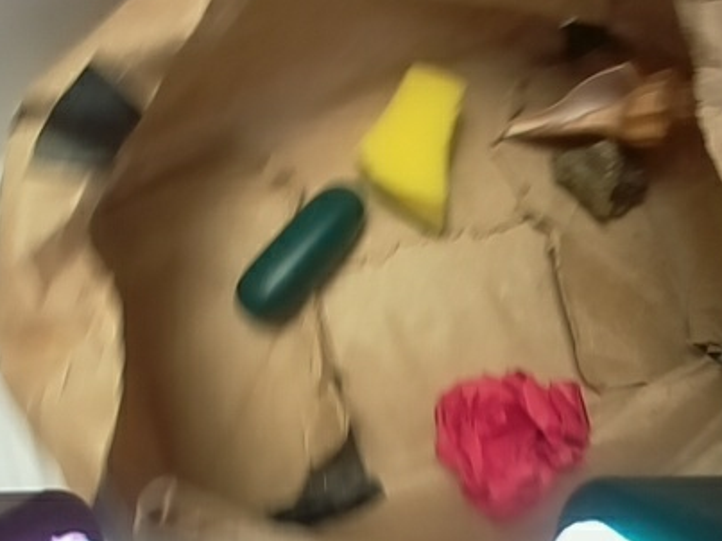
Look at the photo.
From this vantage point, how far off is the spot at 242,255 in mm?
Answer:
~268 mm
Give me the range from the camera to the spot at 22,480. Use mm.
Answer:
~251 mm
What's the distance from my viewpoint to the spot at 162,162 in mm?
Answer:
~272 mm
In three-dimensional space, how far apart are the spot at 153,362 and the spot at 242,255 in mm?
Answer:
~64 mm
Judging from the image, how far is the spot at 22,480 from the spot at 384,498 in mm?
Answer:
~167 mm
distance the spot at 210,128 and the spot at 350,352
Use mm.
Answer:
~121 mm
